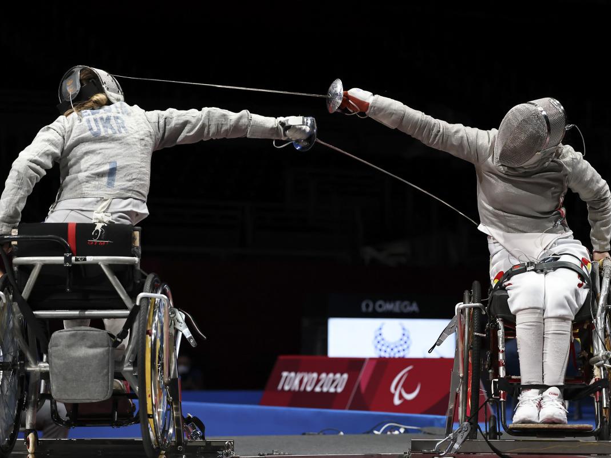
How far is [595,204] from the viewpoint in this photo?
18.4ft

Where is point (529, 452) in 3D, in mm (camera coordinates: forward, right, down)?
(4425, 594, 593)

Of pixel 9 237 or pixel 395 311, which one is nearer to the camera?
pixel 9 237

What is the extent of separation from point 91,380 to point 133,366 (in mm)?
145

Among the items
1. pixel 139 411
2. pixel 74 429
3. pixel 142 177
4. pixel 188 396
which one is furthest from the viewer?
pixel 188 396

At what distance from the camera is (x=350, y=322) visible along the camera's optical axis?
1384 cm

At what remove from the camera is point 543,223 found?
533 cm

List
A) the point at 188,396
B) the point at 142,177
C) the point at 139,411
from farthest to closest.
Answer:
the point at 188,396
the point at 142,177
the point at 139,411

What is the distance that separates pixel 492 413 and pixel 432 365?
3936mm

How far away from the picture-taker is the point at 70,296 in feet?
14.7

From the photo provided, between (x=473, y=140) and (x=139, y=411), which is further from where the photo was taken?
(x=473, y=140)

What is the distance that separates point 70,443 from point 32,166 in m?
0.81

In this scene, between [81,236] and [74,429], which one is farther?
[74,429]

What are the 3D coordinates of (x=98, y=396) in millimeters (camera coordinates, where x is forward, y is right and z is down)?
(4302, -534, 432)

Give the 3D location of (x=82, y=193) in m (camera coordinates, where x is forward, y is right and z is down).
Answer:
(4.83, -0.65, -0.10)

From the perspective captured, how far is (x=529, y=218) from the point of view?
5332mm

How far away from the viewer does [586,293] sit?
4.96 metres

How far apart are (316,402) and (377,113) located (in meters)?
4.68

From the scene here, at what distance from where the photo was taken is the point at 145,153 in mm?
4974

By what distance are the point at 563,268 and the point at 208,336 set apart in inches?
378

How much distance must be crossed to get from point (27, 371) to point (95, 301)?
29 centimetres

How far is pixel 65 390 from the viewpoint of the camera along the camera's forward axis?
4.30 metres

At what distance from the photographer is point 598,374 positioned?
4.93m
